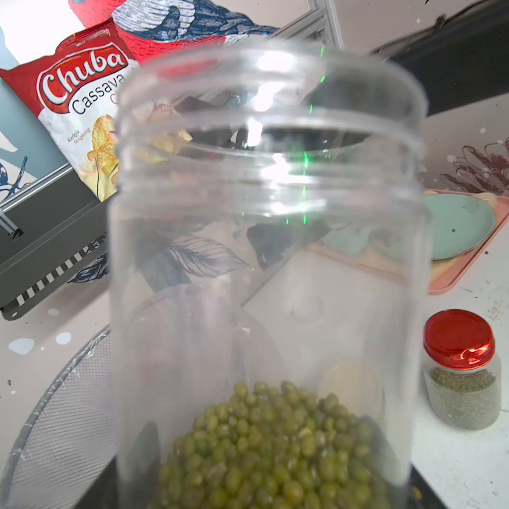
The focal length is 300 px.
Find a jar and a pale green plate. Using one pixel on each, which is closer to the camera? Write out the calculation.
Jar: at (459, 358), depth ≈ 29.9 cm
Pale green plate: at (462, 216), depth ≈ 59.9 cm
Depths: 29.9 < 59.9
Answer: jar
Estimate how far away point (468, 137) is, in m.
0.64
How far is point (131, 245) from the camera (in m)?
0.07
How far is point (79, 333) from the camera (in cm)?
57.3
